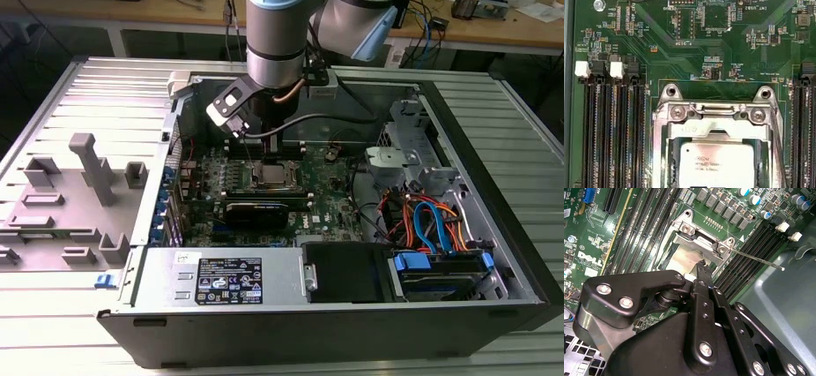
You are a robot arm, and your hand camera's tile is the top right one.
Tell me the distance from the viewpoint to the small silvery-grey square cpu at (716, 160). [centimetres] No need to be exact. 19 centimetres.
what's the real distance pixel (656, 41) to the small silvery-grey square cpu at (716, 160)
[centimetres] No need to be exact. 8 centimetres.
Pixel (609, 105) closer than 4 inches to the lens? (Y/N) N.
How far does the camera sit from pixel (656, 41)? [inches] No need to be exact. 8 inches.
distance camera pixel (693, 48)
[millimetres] 192 millimetres.
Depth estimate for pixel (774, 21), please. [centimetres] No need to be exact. 19 centimetres.
